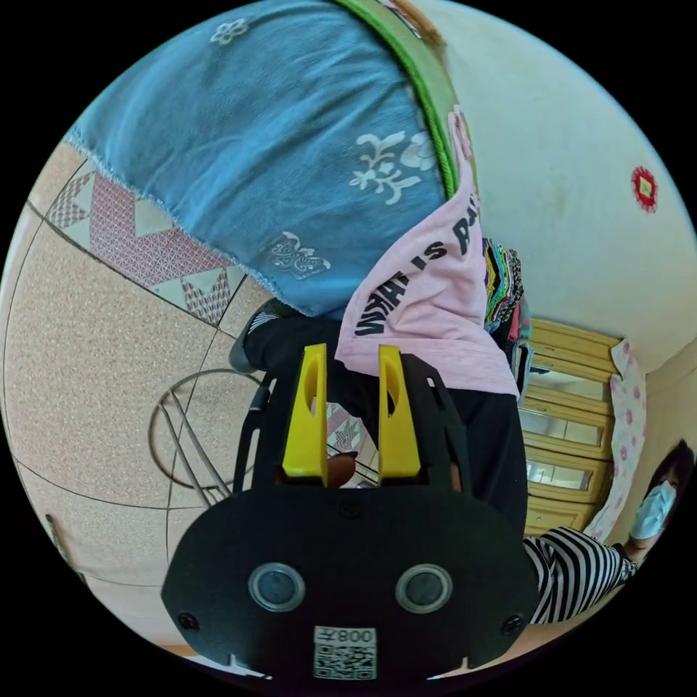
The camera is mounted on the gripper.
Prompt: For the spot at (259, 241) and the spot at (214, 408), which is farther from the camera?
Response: spot at (214, 408)

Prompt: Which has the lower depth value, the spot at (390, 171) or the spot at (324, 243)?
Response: spot at (390, 171)

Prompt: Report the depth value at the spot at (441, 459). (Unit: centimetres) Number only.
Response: 6.4

